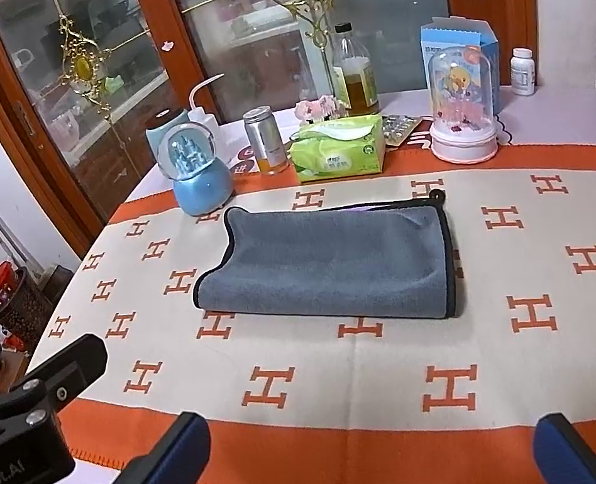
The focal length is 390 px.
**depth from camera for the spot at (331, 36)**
81.3 cm

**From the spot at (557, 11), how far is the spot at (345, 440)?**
90.7 cm

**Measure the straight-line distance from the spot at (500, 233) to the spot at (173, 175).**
49.5 cm

